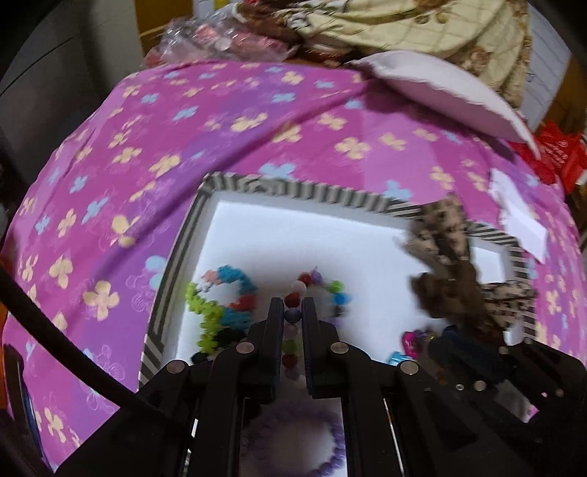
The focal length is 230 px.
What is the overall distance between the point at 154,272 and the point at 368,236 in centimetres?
18.5

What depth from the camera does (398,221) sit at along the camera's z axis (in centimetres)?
18.2

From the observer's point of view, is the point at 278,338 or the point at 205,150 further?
the point at 205,150

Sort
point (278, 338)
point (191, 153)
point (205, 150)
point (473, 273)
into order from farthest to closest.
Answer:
1. point (191, 153)
2. point (205, 150)
3. point (473, 273)
4. point (278, 338)

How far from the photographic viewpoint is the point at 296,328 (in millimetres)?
125

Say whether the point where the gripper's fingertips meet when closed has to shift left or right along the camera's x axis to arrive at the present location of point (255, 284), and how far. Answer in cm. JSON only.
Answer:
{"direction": "left", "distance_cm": 2.8}

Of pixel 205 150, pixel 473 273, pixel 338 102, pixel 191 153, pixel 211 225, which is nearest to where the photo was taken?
pixel 473 273

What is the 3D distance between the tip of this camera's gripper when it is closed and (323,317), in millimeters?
36

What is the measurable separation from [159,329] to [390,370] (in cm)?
13.1

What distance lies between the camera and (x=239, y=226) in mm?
184

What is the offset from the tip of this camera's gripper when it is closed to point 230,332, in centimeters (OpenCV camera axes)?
(-4.0, 2.0, 0.1)

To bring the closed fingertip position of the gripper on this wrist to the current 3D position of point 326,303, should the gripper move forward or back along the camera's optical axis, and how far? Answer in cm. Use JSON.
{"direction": "forward", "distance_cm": 2.9}

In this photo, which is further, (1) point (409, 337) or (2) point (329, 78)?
(2) point (329, 78)

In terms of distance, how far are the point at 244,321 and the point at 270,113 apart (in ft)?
0.884

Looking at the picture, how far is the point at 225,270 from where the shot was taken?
0.515 feet

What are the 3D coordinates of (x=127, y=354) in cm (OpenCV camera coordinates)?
(-13.3, 8.6, 12.7)

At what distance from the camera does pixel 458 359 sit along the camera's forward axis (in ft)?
0.314

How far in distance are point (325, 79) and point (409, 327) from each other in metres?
0.447

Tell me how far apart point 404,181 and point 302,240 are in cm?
14.7

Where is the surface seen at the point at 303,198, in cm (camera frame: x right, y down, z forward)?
(0.8, -3.8, 18.0)

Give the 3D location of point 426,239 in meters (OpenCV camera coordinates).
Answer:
(0.108, -0.006, 0.162)

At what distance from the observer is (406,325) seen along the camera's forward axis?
154 millimetres

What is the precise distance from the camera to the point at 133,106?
28.6 centimetres

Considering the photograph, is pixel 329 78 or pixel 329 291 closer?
pixel 329 291

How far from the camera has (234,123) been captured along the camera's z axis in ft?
0.845

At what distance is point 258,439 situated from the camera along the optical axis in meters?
0.109

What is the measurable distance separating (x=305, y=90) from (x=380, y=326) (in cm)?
37.2
